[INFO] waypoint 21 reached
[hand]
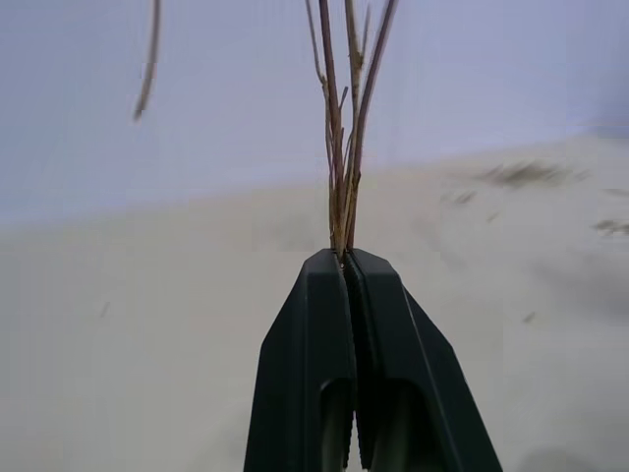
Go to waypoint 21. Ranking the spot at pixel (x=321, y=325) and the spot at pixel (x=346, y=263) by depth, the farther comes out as the spot at pixel (x=346, y=263).
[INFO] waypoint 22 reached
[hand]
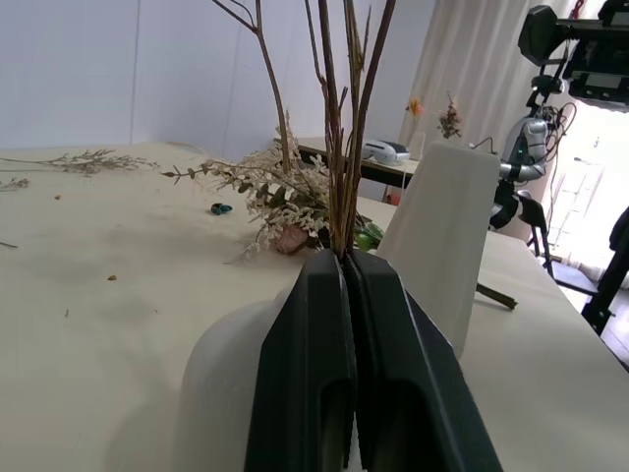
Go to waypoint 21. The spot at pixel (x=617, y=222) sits 545 mm from the camera.
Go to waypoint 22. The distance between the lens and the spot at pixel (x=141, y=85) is 861 mm.
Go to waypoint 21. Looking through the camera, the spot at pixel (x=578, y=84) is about 844 mm away.
